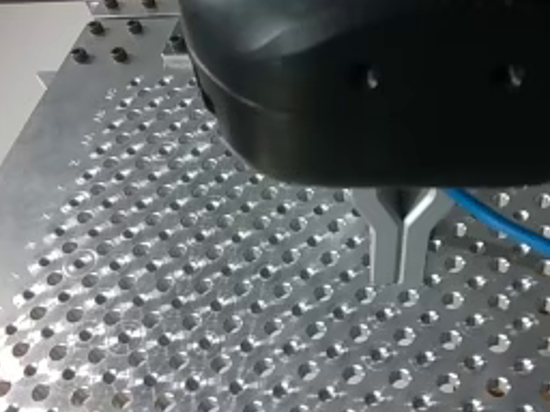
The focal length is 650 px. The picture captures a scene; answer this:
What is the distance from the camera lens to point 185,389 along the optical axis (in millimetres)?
290

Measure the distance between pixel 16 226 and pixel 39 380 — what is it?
0.337ft

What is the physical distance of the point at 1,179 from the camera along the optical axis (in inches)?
16.06

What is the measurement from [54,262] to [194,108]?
124 millimetres

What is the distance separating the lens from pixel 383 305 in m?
0.292

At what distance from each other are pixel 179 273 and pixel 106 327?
4.2cm

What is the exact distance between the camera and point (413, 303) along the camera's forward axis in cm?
29.1

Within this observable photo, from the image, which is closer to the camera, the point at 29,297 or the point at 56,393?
the point at 56,393

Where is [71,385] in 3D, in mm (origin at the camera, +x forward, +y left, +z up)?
(305, 91, -81)

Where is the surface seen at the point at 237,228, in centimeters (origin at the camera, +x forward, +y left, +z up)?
(34.1, 1.9, -1.2)

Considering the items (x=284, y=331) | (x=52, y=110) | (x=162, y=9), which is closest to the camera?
(x=284, y=331)

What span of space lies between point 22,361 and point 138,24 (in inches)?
9.93

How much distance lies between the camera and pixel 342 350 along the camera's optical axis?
0.929 feet

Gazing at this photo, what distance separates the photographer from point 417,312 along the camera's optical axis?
286mm

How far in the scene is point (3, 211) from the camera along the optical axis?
1.276ft

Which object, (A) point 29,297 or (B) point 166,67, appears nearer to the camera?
(A) point 29,297

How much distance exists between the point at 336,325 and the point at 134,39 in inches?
10.77

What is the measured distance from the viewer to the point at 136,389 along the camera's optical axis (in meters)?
0.296

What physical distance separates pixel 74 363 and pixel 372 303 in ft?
0.462

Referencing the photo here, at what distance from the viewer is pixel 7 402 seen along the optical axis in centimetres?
30.7

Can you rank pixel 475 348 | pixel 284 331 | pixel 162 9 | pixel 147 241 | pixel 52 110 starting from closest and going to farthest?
pixel 475 348, pixel 284 331, pixel 147 241, pixel 52 110, pixel 162 9

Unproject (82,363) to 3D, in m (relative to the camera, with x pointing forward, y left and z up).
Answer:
(0.311, 0.088, -0.073)

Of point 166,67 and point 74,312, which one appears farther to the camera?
point 166,67
